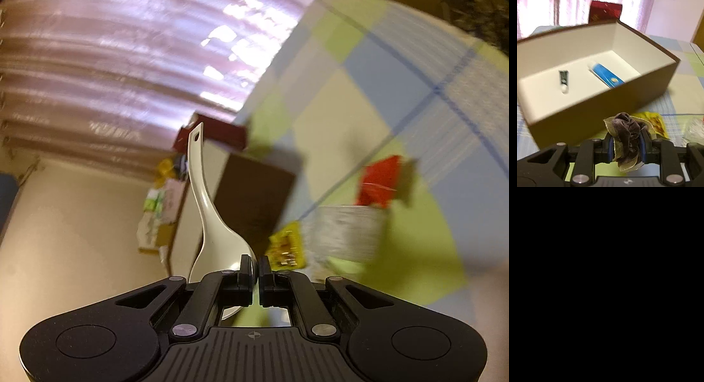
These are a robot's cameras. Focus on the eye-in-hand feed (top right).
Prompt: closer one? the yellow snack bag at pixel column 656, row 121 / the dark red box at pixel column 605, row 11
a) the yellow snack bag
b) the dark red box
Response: a

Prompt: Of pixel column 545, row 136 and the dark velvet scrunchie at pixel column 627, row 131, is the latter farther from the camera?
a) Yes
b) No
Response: b

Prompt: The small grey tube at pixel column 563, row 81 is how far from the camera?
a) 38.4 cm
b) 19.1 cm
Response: a

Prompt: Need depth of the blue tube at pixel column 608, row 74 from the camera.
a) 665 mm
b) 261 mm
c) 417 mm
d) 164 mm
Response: c

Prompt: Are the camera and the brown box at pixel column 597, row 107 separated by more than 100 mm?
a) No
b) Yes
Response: b

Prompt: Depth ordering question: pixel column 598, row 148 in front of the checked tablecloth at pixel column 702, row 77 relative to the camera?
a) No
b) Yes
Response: b

